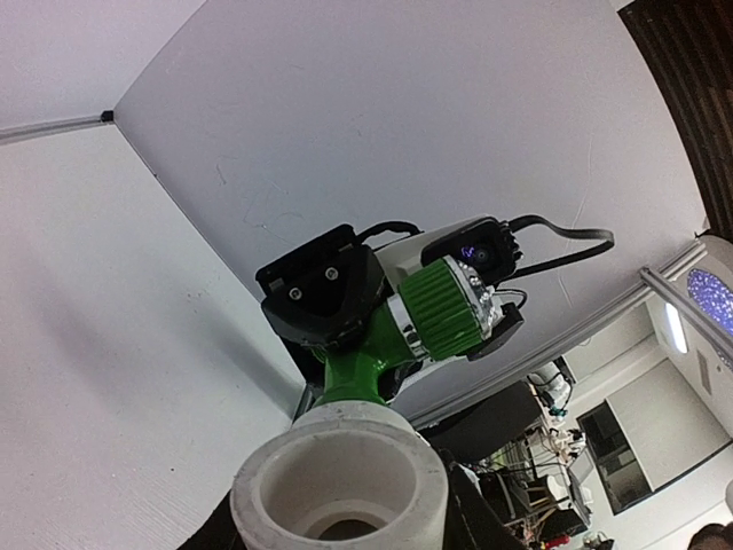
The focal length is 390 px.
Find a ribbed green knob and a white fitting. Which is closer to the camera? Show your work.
Ribbed green knob: at (439, 308), depth ≈ 13.8 cm
White fitting: at (352, 472), depth ≈ 7.8 cm
Depths: 7.8 < 13.8
Closer: white fitting
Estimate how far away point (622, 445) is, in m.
4.143
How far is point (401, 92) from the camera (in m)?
0.661
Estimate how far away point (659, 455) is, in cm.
358.2
